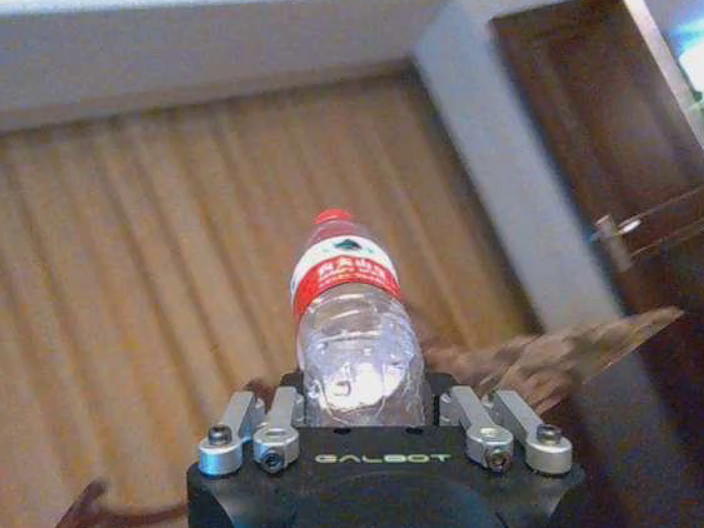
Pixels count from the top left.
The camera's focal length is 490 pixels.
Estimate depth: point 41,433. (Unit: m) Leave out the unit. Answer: 1.46
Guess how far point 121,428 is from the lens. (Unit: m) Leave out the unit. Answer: 1.57
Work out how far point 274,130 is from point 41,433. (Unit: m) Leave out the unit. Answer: 1.41
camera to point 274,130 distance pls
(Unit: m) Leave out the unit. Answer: 2.12
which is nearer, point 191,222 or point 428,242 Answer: point 191,222
